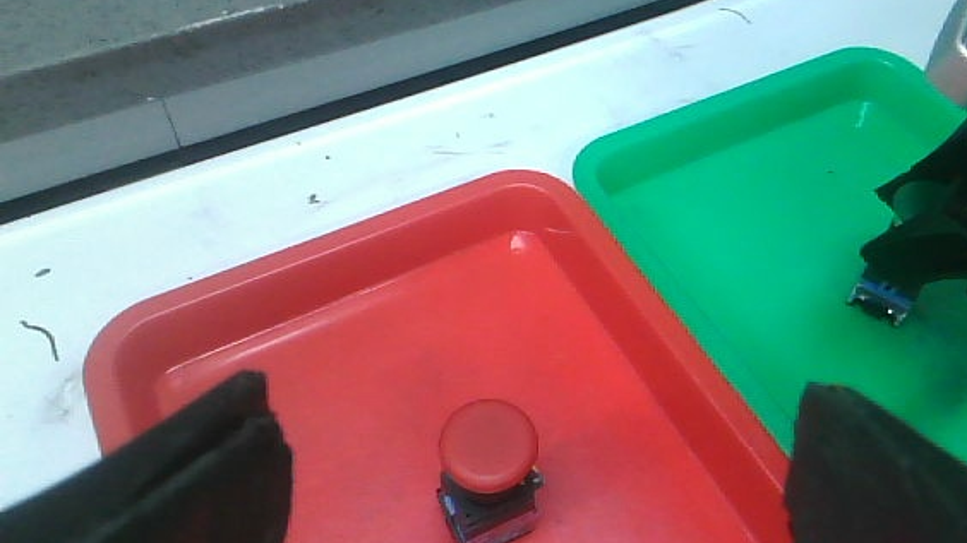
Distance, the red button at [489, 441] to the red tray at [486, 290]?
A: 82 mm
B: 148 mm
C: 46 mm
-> B
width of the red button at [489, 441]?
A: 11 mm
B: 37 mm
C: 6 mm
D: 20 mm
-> B
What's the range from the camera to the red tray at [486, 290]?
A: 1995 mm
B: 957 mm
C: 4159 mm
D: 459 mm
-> D
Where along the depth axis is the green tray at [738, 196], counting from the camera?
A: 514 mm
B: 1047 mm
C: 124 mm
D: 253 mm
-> A
